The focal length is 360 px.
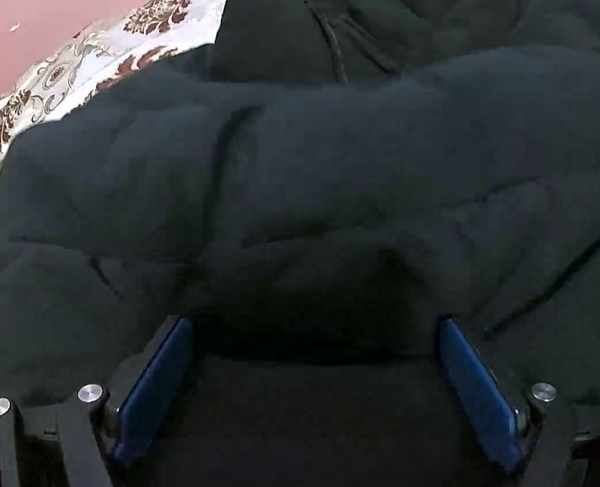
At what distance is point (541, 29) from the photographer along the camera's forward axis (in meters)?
0.158

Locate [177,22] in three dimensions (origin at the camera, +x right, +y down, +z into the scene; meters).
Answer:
(-0.210, -0.363, 0.485)

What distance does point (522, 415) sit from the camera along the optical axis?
0.062m

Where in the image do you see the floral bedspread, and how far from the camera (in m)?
(51, 83), 0.531 m

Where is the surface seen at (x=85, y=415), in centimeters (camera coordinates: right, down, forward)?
(-5.1, 4.1, 6.5)

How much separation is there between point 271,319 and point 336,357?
0.025 meters

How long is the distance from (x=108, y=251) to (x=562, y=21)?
28.7cm

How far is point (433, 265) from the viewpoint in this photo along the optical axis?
0.110 metres

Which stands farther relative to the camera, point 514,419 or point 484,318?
point 484,318

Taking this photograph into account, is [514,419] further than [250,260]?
No

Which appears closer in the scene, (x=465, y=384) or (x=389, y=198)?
(x=465, y=384)

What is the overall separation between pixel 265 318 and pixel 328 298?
2.2 cm

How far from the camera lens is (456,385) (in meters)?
0.093

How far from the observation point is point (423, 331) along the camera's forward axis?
11.0 centimetres

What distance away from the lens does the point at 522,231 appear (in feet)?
0.351

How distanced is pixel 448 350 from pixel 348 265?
43 mm

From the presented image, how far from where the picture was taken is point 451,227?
0.113 meters

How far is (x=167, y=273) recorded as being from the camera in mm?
125
